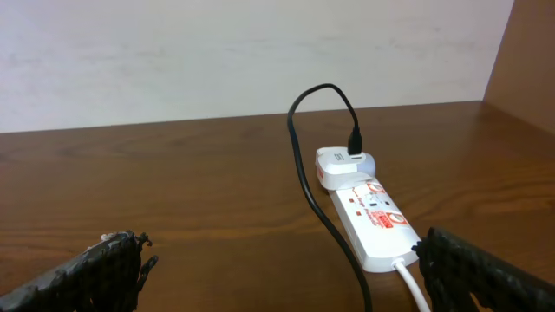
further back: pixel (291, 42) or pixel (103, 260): pixel (291, 42)
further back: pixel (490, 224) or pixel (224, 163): pixel (224, 163)
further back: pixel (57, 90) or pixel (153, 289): pixel (57, 90)
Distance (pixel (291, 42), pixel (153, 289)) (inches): 18.9
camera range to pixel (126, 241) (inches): 3.3
